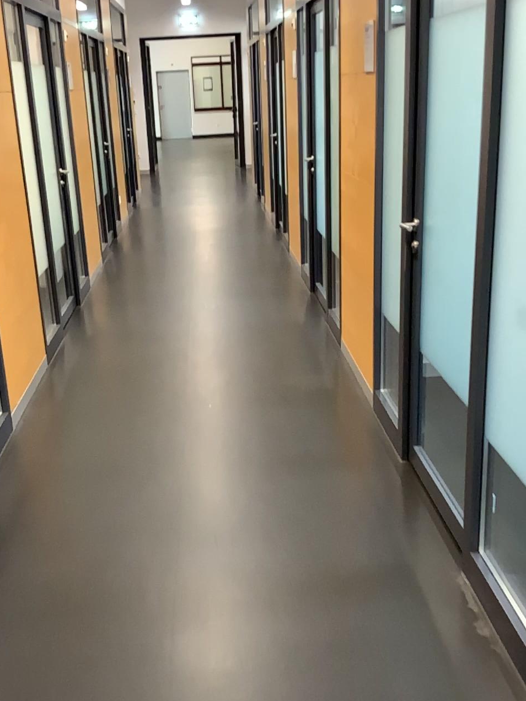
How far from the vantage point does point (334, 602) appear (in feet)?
9.01

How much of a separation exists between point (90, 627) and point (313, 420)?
1.83 m

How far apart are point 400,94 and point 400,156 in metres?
0.26

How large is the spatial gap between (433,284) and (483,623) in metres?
2.04

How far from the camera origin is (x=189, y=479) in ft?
12.0

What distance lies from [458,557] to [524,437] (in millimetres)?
785

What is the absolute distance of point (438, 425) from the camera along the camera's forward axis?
12.6 feet

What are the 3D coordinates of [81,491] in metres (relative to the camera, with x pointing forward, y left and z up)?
(3.57, 0.74, -0.58)

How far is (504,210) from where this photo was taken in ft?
8.03

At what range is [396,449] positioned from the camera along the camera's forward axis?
3804mm

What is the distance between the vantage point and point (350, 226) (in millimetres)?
4680

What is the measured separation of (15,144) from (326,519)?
2.72 metres

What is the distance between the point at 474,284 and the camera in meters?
2.60

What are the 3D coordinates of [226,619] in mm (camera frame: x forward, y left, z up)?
(2676, 111, -828)

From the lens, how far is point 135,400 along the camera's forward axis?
4.61 m

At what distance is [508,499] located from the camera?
3.14 metres

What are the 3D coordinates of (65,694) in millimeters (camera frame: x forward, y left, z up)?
(2362, 541, -942)
